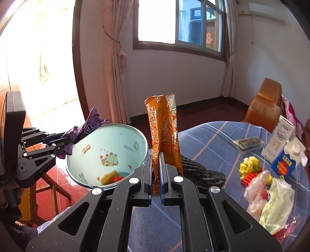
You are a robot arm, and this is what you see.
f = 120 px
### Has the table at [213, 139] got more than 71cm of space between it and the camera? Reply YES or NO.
NO

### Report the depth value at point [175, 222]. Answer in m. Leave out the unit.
0.133

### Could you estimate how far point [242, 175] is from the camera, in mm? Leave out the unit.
194

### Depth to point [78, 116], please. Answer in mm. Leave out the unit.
1683

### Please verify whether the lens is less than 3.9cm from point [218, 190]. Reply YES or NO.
NO

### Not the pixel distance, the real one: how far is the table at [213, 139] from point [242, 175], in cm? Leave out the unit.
12.7

